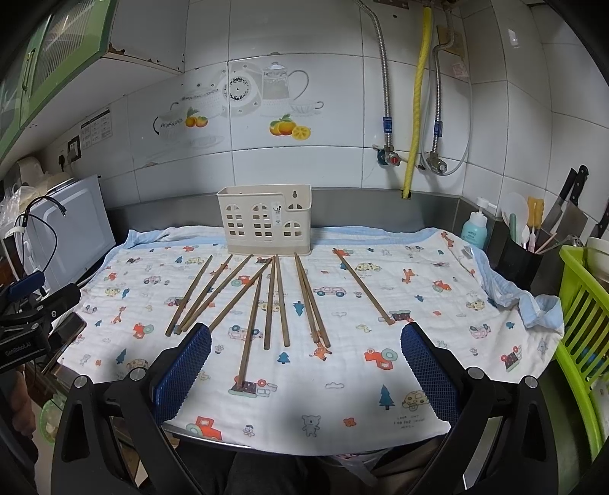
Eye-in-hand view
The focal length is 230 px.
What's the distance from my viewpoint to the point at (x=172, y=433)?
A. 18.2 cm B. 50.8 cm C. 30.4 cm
A. 18.2 cm
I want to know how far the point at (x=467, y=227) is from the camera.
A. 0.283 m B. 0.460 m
B. 0.460 m
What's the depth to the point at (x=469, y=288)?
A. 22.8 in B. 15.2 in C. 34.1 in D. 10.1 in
B. 15.2 in
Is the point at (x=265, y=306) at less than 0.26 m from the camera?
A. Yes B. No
B. No
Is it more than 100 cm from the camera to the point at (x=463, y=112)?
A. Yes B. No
B. No
